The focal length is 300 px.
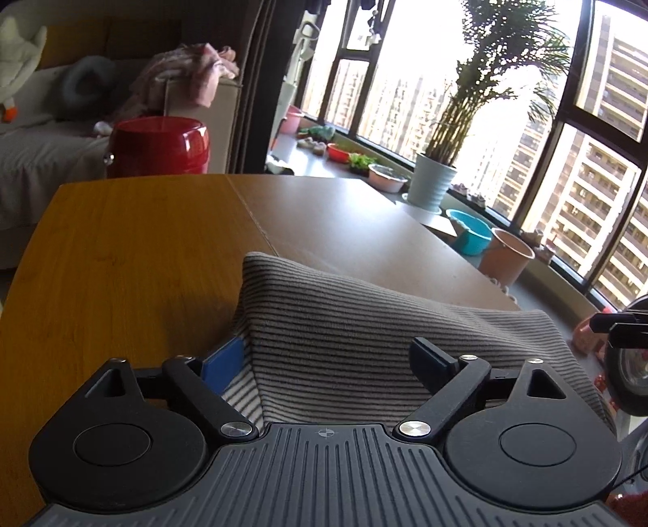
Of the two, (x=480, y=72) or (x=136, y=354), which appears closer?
(x=136, y=354)

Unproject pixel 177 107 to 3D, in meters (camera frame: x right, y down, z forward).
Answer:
(-0.432, -0.473, 0.725)

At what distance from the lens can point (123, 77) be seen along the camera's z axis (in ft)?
3.016

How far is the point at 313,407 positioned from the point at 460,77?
223.2 cm

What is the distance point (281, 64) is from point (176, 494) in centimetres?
160.3

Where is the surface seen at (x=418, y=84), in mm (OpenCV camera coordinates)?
(829, -1618, 2237)

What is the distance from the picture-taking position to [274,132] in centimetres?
176.6

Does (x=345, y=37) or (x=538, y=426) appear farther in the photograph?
(x=345, y=37)

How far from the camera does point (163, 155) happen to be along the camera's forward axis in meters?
0.525

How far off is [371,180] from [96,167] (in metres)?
2.015

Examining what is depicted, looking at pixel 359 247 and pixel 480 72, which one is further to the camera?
pixel 480 72

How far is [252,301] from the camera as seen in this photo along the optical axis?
16.1 centimetres

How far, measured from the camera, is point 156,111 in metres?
0.736

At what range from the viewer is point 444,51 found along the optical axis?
1.916 metres

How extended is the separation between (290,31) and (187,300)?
1493 mm

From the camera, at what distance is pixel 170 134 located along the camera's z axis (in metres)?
0.520

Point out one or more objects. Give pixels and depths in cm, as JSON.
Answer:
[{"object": "wooden table", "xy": [121, 251], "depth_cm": 23.4}, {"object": "striped grey-and-white garment", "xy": [364, 336], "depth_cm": 15.8}]

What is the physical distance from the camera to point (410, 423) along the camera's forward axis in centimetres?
6.5
